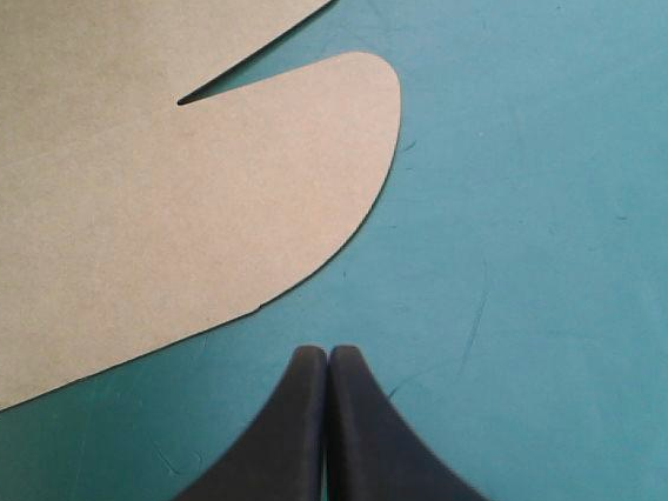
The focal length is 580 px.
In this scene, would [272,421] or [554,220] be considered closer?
[272,421]

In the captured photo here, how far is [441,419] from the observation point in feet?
0.714

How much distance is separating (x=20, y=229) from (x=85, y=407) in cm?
8.1

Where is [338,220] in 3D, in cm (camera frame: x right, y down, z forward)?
(0.2, -1.3, 24.1)

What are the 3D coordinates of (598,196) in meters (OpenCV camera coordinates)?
(0.110, -0.022, 0.246)

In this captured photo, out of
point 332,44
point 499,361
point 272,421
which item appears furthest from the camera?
point 332,44

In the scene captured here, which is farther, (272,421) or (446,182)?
(446,182)

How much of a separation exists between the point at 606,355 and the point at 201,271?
0.159m

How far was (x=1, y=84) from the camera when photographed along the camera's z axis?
27.0 cm

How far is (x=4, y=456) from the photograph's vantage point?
0.216 metres

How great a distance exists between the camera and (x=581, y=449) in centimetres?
21.3

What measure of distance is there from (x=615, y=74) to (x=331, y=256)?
154mm

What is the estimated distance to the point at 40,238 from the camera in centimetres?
24.2

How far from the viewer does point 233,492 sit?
0.070 metres

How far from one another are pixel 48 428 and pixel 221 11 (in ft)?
0.657

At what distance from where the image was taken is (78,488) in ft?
0.696

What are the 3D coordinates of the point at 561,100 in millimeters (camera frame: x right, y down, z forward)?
(101, -67, 261)

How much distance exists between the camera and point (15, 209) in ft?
0.811

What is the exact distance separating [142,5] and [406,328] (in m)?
0.202

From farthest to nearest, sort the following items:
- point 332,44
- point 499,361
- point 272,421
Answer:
point 332,44 → point 499,361 → point 272,421

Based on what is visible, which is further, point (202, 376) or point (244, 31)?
point (244, 31)

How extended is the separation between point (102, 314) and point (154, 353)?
0.026 m

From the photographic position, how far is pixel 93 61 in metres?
0.273
